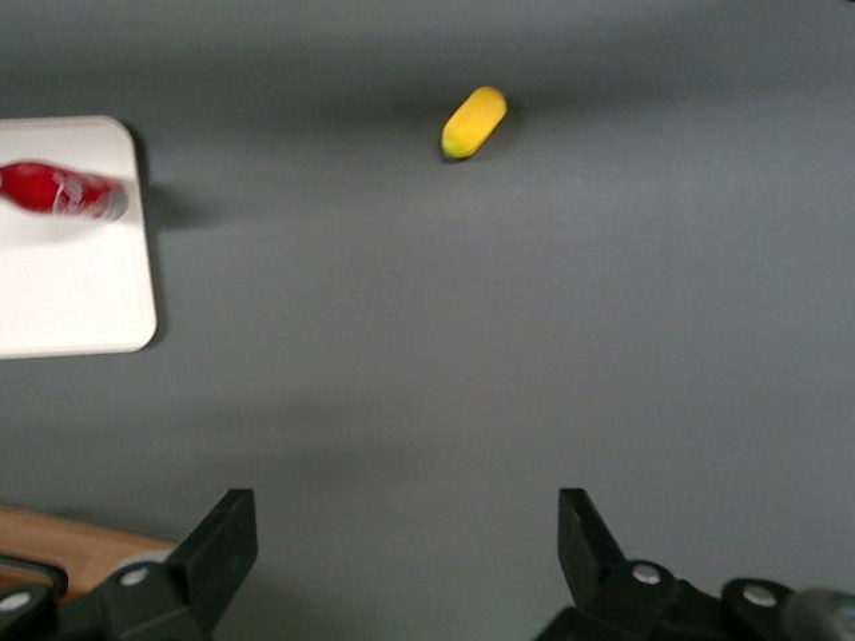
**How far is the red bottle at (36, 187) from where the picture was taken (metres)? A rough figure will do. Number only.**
0.47

